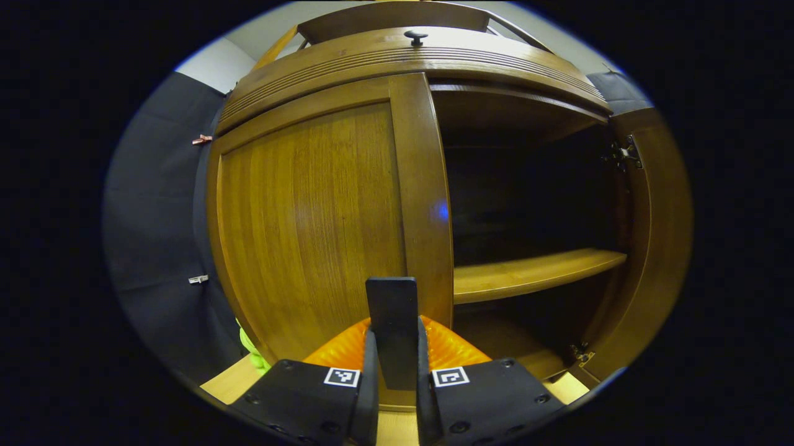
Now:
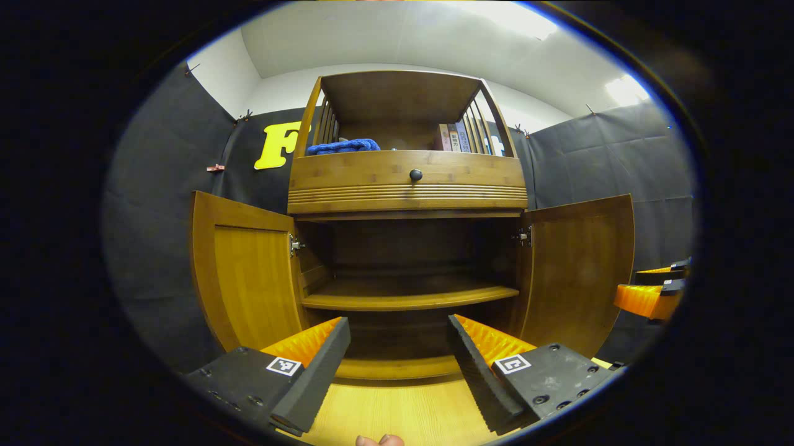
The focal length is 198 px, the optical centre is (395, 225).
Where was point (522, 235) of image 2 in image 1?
[623, 152]
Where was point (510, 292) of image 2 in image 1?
[614, 257]
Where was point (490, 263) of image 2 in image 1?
[561, 214]
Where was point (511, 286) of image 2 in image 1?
[609, 247]
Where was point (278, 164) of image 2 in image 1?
hidden
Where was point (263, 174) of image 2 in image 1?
hidden
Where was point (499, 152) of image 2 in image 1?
hidden
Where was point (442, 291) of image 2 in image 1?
[499, 260]
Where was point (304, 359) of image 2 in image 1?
on the gripper
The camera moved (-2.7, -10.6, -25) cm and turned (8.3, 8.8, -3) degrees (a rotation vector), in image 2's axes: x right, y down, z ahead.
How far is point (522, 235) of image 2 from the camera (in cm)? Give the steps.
Match in image 1: (623, 152)
Lens distortion: too large to triangulate
Depth ~ 40.4 cm
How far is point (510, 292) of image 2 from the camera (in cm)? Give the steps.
Match in image 1: (614, 257)
Lens distortion: too large to triangulate
Depth ~ 41.6 cm
